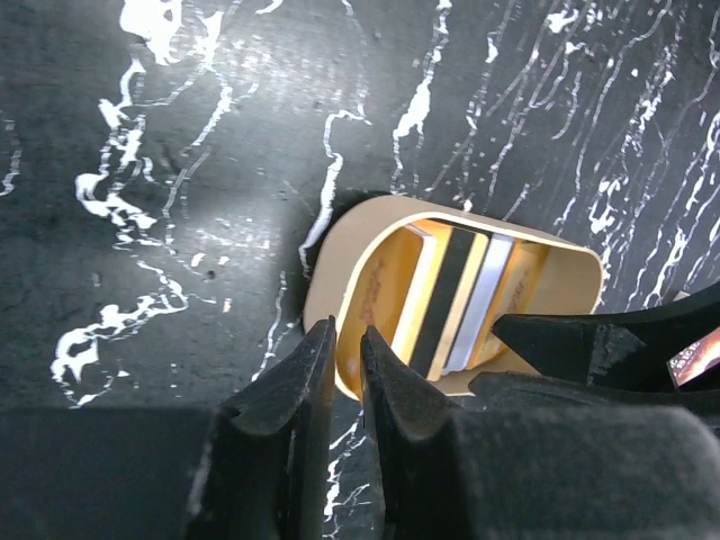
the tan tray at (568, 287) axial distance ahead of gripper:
0.10 m.
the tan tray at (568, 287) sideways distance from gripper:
0.15 m right.
